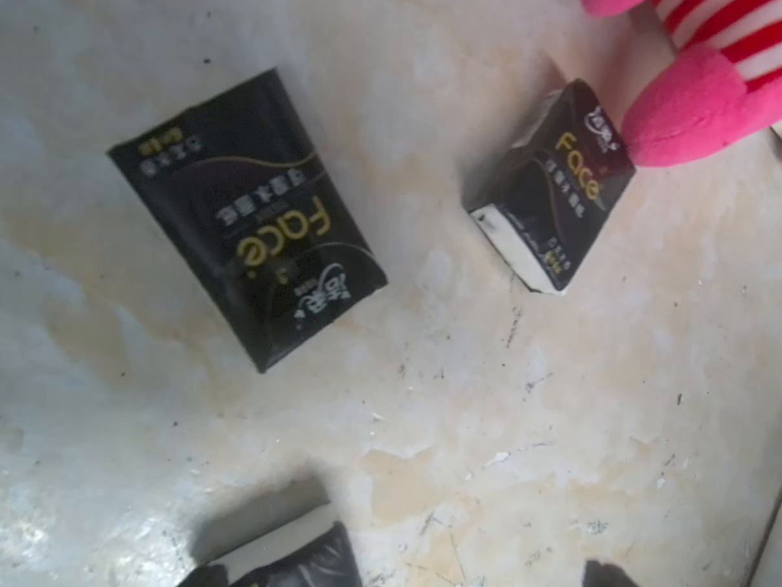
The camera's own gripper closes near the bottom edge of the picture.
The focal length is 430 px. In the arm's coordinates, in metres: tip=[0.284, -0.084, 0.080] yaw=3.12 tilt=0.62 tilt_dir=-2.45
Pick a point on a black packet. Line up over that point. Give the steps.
Black packet: pixel (225, 171)
Spot straight below the gripper: (325, 478)
Offset right in the picture ≈ -0.031 m
Offset up in the picture ≈ 0.089 m
Picture right, in the arm's axes = (cos(yaw), sin(yaw)) = (cos(3.12), sin(3.12)) = (-1.000, 0.022)
Picture up, in the arm's axes = (-sin(yaw), cos(yaw)) = (-0.022, -1.000)
Move = offset right × picture right + offset up × picture up = -0.031 × (-1.000, 0.022) + 0.089 × (-0.022, -1.000) = (0.029, -0.090) m
Target = tip + move = (0.284, -0.084) + (0.029, -0.090) = (0.313, -0.174) m
Length of the move = √(0.029² + (-0.090)²) = 0.095 m
Already lined up (within 0.02 m)? 0.095 ≥ 0.02, so no
